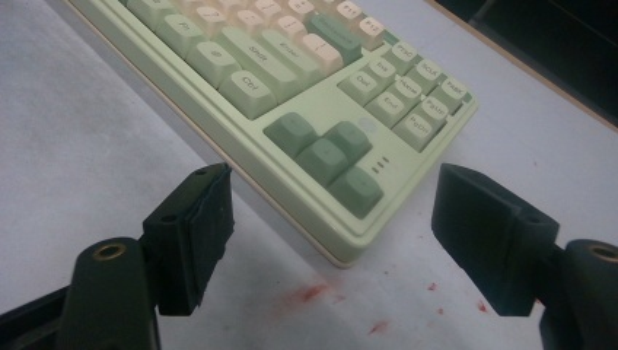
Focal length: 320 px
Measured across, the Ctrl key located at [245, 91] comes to 2.3 centimetres.
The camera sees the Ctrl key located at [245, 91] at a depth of 14.2 centimetres.
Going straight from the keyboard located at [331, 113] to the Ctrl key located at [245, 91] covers 4.4 centimetres.
